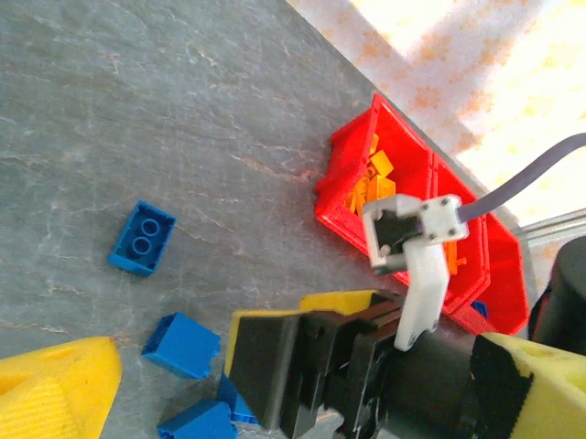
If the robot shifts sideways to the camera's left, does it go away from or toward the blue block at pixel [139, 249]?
Toward

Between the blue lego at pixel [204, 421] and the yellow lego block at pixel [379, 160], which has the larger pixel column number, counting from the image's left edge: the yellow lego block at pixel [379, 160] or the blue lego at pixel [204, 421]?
The yellow lego block

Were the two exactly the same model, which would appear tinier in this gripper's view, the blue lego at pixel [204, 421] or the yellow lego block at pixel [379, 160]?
The yellow lego block

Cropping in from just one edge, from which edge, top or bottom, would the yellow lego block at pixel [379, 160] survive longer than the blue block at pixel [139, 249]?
Bottom

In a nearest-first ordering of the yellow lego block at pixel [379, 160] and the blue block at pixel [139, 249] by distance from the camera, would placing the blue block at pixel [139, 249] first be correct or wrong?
Correct

